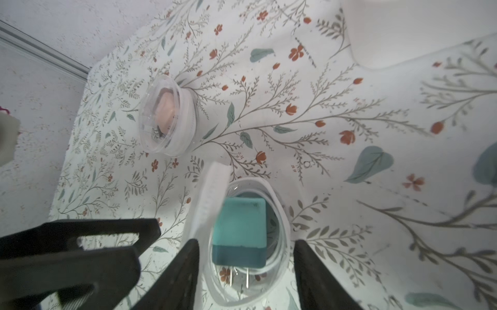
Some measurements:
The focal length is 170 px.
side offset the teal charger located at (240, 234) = 0.5cm to the left
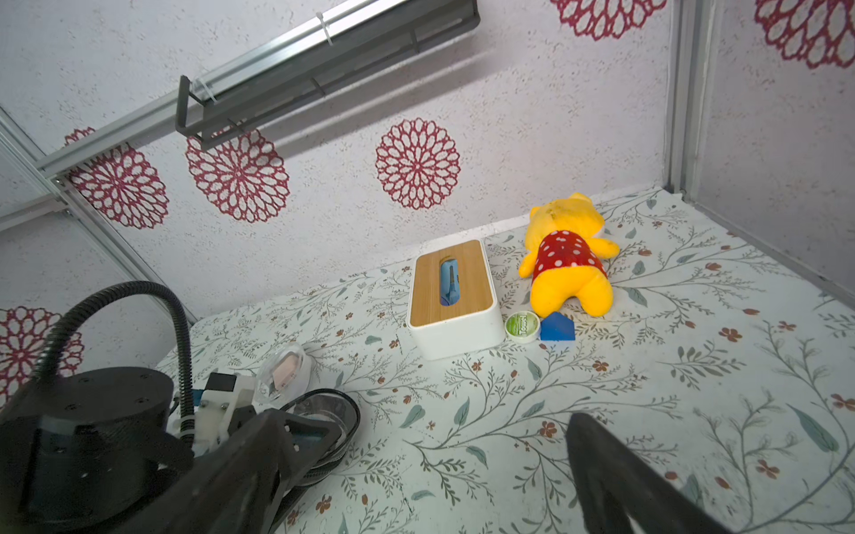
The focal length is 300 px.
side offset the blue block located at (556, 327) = 17.1cm to the right
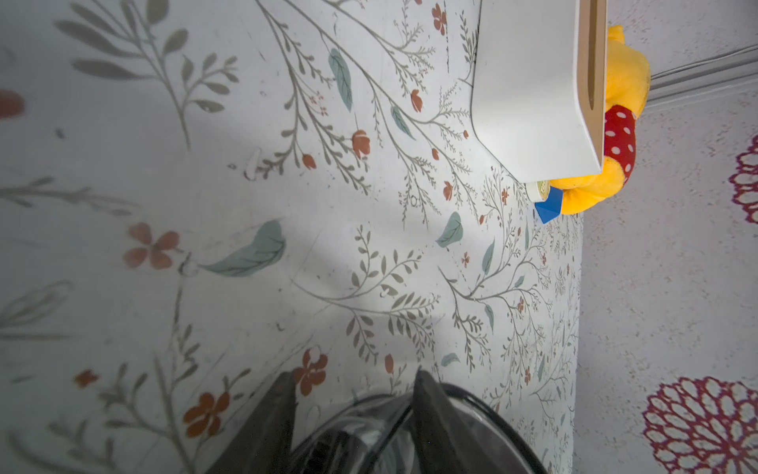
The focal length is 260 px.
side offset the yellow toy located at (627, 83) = 29.9cm to the right
